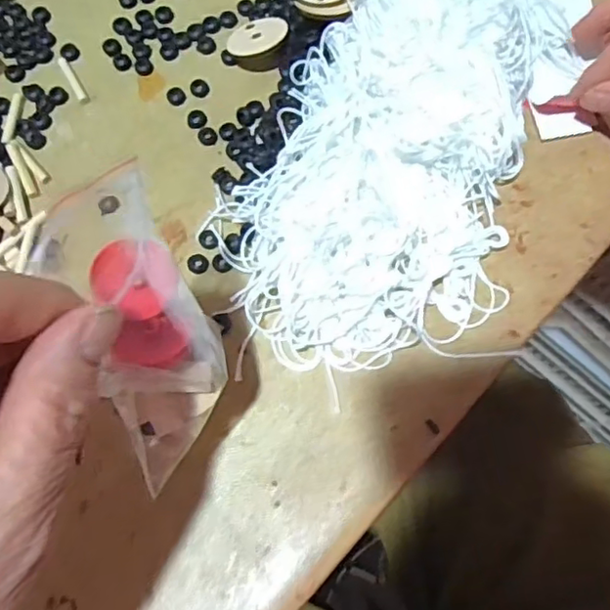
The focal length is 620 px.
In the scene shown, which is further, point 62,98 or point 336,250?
point 62,98

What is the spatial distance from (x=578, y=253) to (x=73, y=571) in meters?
0.274

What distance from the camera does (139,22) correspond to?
349mm

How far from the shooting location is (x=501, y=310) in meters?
0.295

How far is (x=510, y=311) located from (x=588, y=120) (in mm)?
115

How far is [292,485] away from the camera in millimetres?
273

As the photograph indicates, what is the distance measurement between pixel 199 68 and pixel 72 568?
0.845ft

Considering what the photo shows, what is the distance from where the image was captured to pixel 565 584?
0.378 m

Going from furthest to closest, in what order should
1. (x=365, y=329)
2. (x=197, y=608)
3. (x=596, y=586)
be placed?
(x=596, y=586), (x=365, y=329), (x=197, y=608)

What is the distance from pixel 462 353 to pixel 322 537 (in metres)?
0.105

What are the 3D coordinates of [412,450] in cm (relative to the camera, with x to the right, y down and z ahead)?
(4.8, 6.5, 27.8)

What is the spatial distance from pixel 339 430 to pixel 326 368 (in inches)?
1.16

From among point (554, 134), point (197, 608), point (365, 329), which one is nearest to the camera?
point (197, 608)

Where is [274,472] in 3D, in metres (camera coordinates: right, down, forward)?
(-0.014, 0.075, 0.275)

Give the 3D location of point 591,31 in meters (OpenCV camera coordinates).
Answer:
(0.146, -0.139, 0.310)

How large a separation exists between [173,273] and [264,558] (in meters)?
0.132

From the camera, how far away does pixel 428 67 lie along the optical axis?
29.7 centimetres

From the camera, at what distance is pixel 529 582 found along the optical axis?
1.254 feet

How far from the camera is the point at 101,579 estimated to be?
0.267 m

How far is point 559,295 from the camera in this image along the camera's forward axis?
29.5cm

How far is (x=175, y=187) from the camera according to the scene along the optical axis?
320 millimetres

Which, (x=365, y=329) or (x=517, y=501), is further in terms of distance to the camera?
(x=517, y=501)

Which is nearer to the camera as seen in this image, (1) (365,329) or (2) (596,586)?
(1) (365,329)
